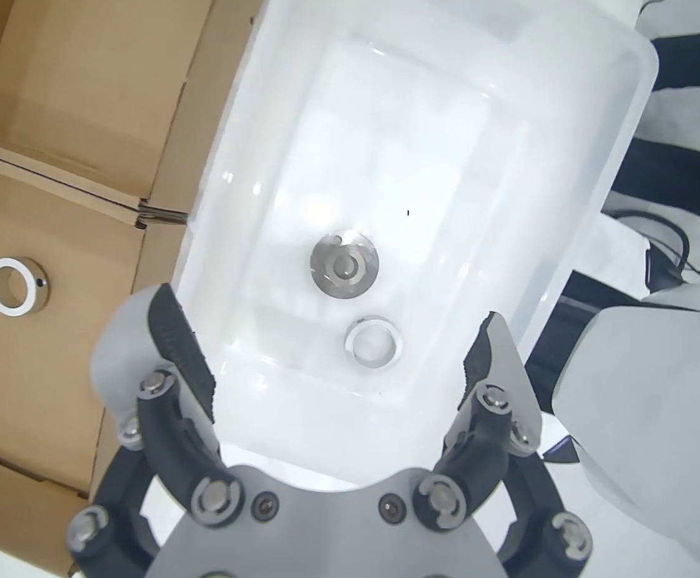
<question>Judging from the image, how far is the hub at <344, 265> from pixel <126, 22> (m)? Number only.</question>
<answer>0.253</answer>
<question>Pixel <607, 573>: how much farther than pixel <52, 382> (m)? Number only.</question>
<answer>0.965</answer>
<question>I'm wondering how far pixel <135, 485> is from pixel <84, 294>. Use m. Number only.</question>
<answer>0.246</answer>
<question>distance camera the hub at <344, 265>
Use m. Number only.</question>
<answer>0.230</answer>
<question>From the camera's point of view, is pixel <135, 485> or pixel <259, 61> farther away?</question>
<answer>pixel <259, 61></answer>
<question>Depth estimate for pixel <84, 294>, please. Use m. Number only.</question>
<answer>0.234</answer>
